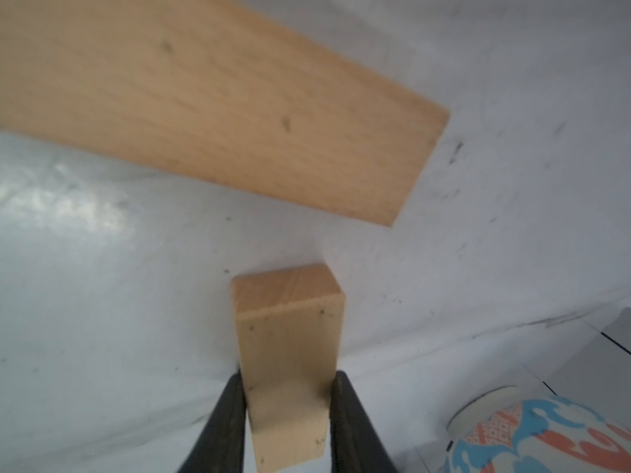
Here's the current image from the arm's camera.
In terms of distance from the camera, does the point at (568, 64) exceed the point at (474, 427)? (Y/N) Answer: N.
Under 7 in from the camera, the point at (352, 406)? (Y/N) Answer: Y.
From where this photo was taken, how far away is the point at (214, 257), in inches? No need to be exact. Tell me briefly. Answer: Maybe 3 in.
